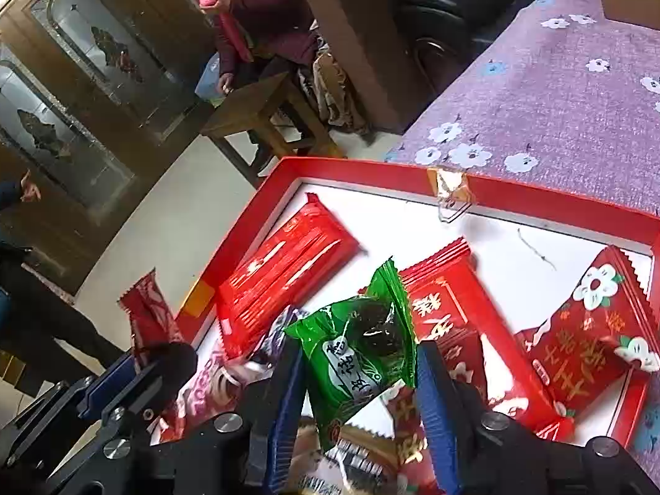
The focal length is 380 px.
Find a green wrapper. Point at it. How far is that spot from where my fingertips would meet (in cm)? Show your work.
Where the fingertips would meet: pixel (360, 357), depth ≈ 12.9 cm
Green wrapper: pixel (359, 343), depth ≈ 11.8 cm
Ahead = object depth - fingertip depth = 11.8 - 12.9 = -1.1 cm
Right of the fingertips ≈ 0.0 cm
Down from the fingertips ≈ -0.7 cm
Straight-line distance = √(ahead² + right² + down²) = √((-1.1)² + 0.0² + (-0.7)²) = 1.3 cm
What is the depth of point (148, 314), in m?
0.160
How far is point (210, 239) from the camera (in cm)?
178.9
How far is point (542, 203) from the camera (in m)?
0.175
